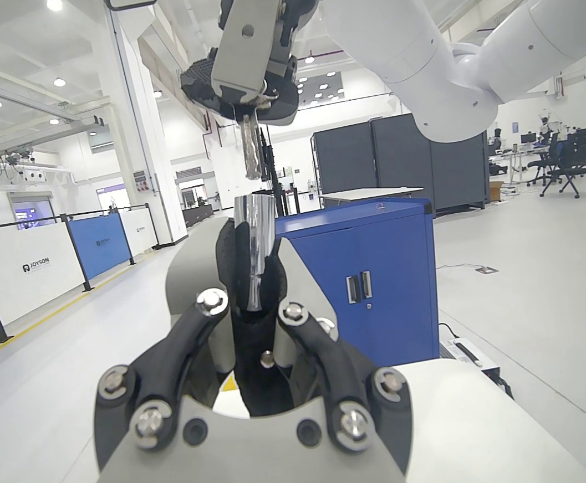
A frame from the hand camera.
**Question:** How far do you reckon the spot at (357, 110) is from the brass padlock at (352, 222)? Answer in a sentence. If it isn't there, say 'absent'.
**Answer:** absent

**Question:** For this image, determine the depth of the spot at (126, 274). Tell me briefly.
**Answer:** About 4.18 m.

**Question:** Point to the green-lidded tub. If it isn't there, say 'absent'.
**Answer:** absent

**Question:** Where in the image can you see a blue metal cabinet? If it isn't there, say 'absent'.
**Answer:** (377, 259)

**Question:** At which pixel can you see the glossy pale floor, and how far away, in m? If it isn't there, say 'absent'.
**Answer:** (526, 292), 1.89 m

